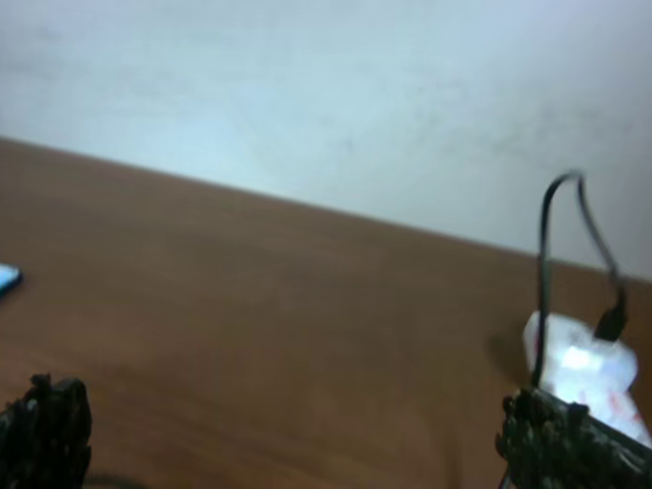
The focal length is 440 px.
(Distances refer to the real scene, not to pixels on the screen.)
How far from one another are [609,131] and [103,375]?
23.15 inches

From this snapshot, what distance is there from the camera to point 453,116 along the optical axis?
0.557m

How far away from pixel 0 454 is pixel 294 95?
567mm

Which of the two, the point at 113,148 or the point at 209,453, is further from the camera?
the point at 113,148

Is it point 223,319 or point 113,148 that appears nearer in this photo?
point 223,319

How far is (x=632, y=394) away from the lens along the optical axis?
0.399 meters

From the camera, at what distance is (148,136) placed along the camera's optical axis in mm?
652

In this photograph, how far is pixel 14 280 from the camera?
388 millimetres

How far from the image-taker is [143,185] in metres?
0.618

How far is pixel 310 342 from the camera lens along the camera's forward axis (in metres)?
0.388

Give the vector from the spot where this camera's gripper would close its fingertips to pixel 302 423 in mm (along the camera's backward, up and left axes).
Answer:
(-219, -93, 12)

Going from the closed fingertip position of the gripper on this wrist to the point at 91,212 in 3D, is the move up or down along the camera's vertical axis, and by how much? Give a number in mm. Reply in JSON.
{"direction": "up", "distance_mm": 74}

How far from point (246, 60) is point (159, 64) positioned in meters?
0.130

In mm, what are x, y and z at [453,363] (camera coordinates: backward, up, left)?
(-395, -105, -112)

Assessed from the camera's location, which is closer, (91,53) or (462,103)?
(462,103)

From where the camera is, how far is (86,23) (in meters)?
0.594

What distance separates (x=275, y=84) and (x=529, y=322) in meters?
0.417

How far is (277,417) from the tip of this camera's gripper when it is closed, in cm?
23.9

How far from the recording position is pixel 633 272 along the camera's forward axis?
60.2 centimetres

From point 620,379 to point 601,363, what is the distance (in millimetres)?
19

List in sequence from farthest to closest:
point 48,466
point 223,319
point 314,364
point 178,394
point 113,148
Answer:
point 113,148 → point 223,319 → point 314,364 → point 178,394 → point 48,466

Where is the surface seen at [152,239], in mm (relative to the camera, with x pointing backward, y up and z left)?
(-497, 6, 200)

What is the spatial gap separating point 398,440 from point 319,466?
63 millimetres

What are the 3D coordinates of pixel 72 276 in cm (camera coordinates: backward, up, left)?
(-41.5, -3.1, 24.7)

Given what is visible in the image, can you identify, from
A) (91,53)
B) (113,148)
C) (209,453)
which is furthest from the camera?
(113,148)

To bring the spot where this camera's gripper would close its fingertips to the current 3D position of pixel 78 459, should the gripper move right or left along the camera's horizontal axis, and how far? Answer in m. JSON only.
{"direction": "left", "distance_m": 0.047}

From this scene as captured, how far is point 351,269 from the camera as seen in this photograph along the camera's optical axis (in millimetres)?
508
